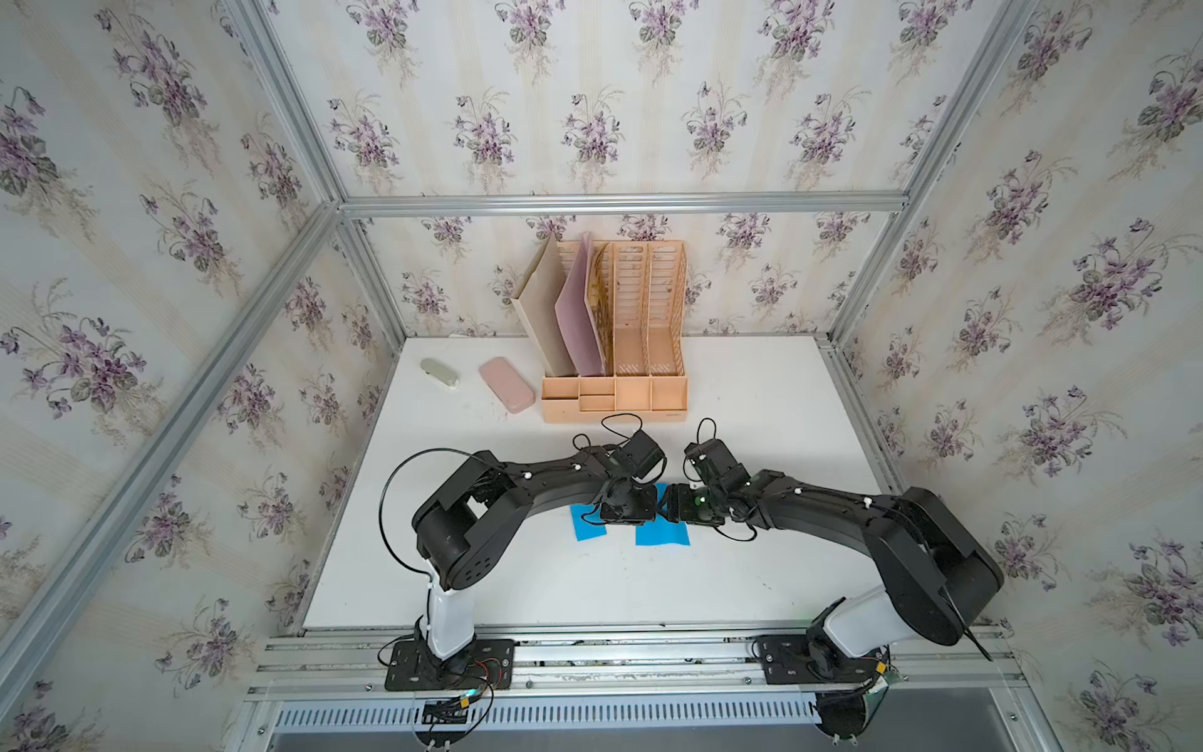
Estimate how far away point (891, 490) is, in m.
0.976
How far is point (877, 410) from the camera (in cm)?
112.6
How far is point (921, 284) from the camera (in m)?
0.984
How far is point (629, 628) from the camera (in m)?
0.799
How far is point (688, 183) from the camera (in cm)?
96.9
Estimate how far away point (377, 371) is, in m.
1.146
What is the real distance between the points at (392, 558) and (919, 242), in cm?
113.1
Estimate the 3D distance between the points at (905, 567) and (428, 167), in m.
1.019
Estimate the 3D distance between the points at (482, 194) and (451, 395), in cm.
46.5
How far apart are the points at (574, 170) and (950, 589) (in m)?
0.905
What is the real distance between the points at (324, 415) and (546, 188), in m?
0.663
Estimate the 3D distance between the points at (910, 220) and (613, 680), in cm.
107.9
